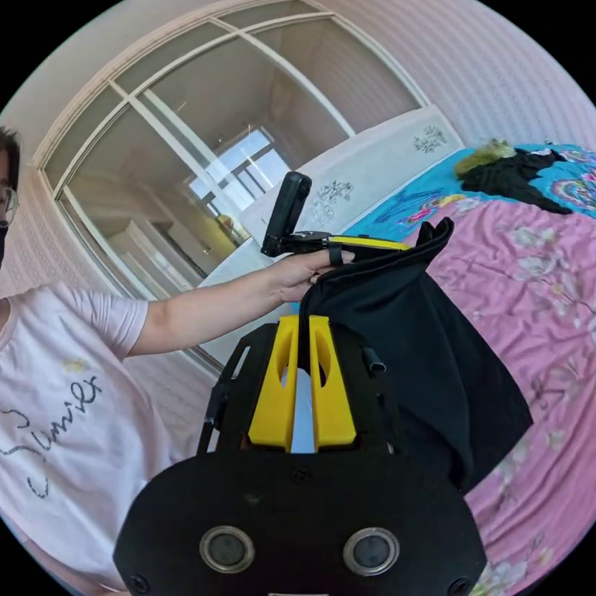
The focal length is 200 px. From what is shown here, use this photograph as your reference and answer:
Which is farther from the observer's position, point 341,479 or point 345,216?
point 345,216

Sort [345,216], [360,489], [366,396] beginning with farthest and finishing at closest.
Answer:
1. [345,216]
2. [366,396]
3. [360,489]

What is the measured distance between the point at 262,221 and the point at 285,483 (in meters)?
1.294

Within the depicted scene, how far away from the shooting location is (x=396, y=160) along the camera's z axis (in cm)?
116.1

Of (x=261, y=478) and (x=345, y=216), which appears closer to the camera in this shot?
(x=261, y=478)

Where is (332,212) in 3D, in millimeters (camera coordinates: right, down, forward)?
(220, -552, 1232)

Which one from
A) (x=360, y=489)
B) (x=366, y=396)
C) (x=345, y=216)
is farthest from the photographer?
(x=345, y=216)

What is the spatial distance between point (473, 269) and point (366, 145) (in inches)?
46.79

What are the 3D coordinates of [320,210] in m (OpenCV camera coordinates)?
(0.141, -0.559, 1.221)

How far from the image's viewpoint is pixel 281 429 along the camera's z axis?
0.057 meters

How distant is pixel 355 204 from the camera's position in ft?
4.035

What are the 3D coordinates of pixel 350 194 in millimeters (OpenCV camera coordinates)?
(340, -685, 1207)

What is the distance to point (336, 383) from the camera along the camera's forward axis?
0.241ft

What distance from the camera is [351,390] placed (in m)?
0.070

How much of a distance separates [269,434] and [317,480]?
0.022 meters

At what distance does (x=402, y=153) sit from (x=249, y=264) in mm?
1390

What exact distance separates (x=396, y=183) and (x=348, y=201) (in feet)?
1.361

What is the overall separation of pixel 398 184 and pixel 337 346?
157.4 centimetres

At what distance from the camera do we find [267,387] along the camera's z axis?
0.072 metres

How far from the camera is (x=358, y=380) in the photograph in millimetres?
74

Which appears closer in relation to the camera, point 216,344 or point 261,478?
point 261,478

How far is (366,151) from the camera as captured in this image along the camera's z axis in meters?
1.128

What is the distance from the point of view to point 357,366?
0.263 feet
